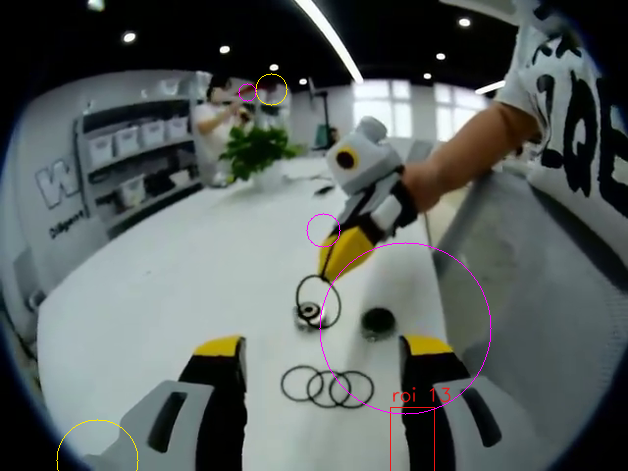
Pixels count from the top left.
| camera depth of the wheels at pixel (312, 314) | 9.3 inches |
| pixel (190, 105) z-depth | 67.3 inches |
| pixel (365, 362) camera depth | 7.6 inches |
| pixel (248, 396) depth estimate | 6.3 inches |
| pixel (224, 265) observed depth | 15.0 inches |
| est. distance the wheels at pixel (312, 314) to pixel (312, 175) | 37.2 inches |
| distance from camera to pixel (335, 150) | 8.8 inches |
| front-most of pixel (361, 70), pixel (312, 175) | Pixel (312, 175) |
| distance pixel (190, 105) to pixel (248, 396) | 108.0 inches |
